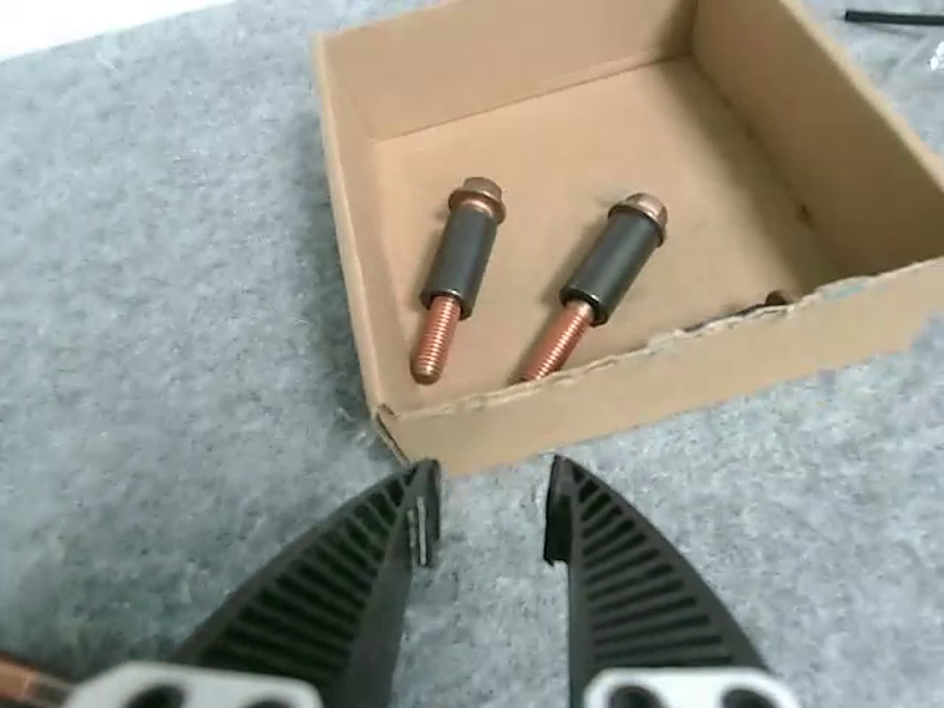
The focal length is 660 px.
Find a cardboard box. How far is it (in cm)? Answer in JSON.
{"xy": [620, 391], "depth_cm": 16.9}
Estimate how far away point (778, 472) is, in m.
0.18
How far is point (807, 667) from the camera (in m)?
0.16
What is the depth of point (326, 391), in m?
0.21
